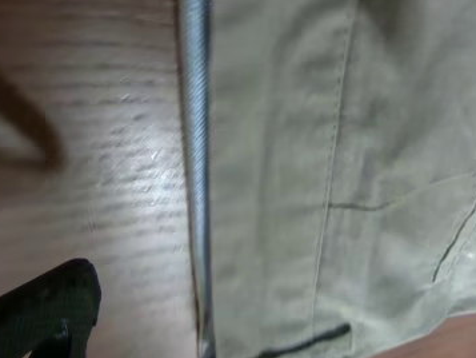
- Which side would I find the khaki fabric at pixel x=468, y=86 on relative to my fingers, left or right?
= right
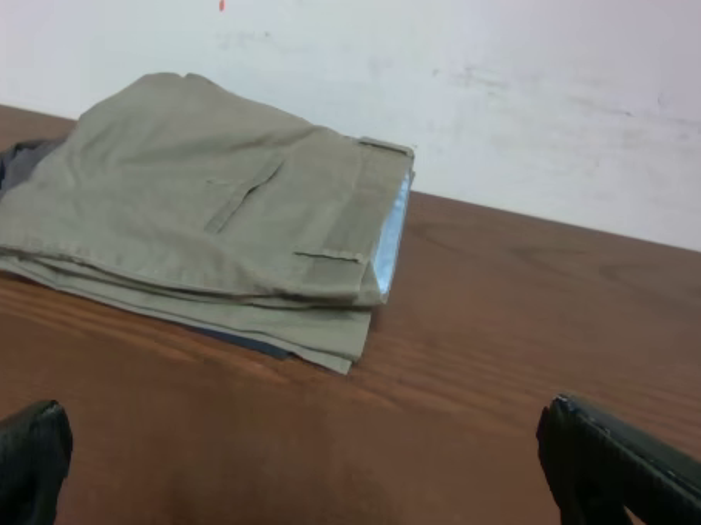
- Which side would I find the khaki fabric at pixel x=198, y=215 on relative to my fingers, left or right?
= left
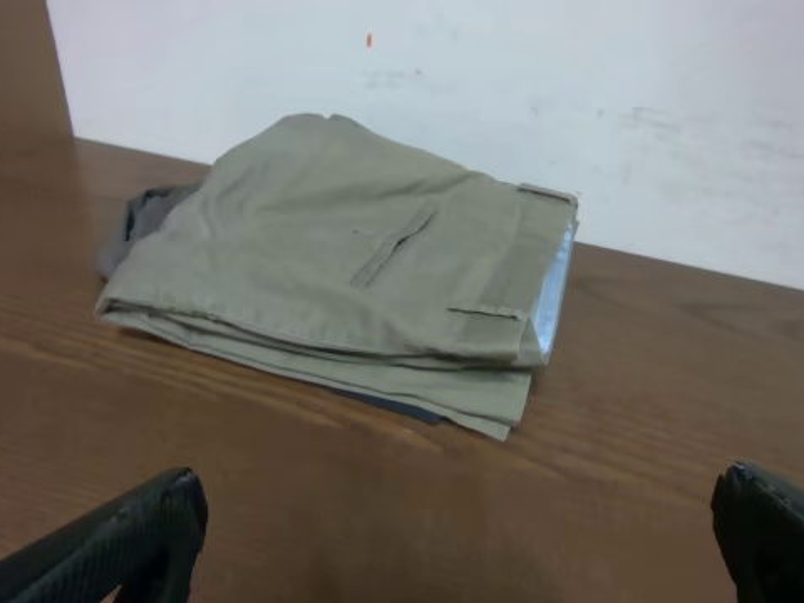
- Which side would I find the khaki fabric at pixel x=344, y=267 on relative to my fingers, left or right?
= left
